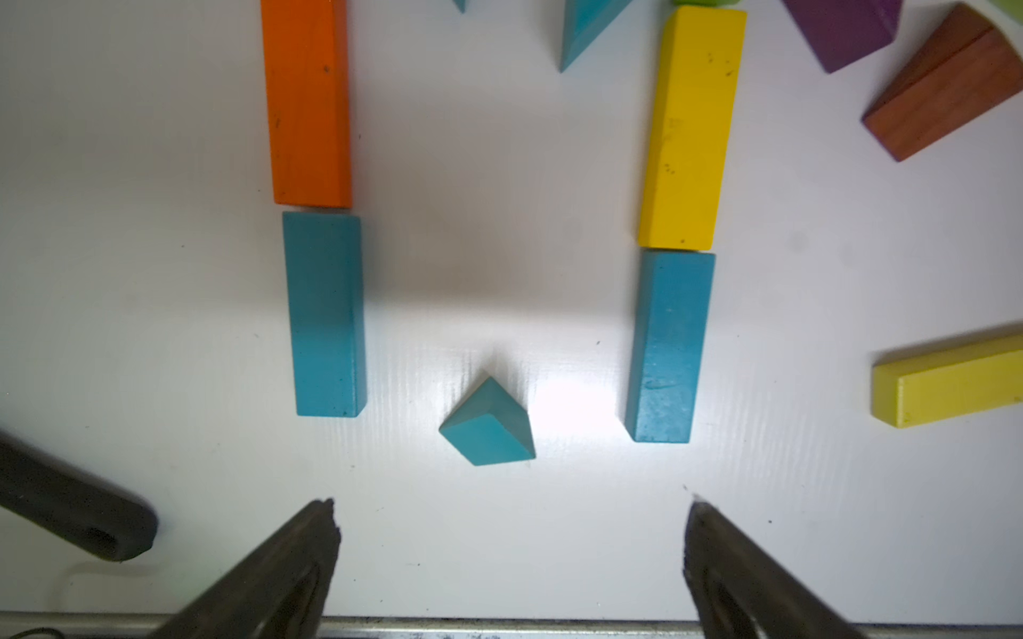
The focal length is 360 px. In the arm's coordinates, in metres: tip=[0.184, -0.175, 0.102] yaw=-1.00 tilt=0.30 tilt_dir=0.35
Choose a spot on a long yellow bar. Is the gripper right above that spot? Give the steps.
Long yellow bar: at (701, 43)
Where the gripper would land: (501, 418)
Gap right in the picture: about 0.084 m
Gap up in the picture: about 0.144 m
Picture right, in the arm's axes = (cos(yaw), sin(yaw)) = (cos(-1.00), sin(-1.00)) = (0.540, -0.841)
Picture up, in the arm's axes = (-sin(yaw), cos(yaw)) = (0.841, 0.540)
Move = gap right * picture right + gap up * picture up = 0.084 * (0.540, -0.841) + 0.144 * (0.841, 0.540) = (0.166, 0.007) m
Goal = tip + move = (0.184, -0.175) + (0.166, 0.007) = (0.350, -0.168) m
Distance to move = sqrt(0.166^2 + 0.007^2) = 0.166 m
Lined up (within 0.02 m)? 0.166 >= 0.02, so no
